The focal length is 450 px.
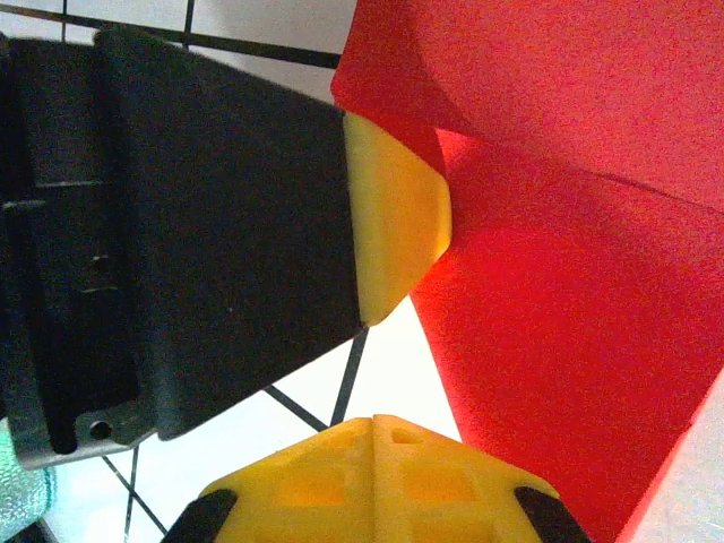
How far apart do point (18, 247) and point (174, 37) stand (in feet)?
0.411

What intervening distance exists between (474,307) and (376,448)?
4.1 cm

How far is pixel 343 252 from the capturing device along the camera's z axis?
0.234ft

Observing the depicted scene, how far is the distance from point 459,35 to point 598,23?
28 mm

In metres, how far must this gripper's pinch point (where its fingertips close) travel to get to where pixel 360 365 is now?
0.031

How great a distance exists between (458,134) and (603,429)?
0.068m

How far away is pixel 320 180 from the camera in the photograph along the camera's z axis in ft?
0.225

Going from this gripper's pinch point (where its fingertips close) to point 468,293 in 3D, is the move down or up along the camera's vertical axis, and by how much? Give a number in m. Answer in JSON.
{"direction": "up", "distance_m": 0.031}

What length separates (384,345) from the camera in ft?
0.384

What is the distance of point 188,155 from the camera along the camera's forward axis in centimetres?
6.2

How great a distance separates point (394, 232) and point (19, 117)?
2.23 inches

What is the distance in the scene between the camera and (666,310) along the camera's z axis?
0.258 ft

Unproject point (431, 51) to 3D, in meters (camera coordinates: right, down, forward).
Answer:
(0.016, -0.051, 0.101)

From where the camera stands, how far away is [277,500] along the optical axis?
0.062m

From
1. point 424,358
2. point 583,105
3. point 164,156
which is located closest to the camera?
point 164,156

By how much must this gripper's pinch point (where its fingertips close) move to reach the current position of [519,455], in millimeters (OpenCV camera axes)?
(32, 5, 4)

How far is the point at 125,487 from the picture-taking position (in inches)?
8.56

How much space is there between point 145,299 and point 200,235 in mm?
12

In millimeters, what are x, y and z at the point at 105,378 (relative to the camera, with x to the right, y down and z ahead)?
(-42, 17, 73)

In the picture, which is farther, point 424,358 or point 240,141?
point 424,358

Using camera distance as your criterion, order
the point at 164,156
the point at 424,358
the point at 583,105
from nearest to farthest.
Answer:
the point at 164,156 < the point at 583,105 < the point at 424,358

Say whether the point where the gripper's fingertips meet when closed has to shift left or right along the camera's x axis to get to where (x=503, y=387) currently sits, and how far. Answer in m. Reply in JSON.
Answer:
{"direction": "right", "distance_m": 0.029}

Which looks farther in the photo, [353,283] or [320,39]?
[320,39]

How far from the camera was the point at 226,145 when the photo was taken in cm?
6.3

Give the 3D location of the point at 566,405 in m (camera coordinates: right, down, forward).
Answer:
(0.042, 0.026, 0.091)

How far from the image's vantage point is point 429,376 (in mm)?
110
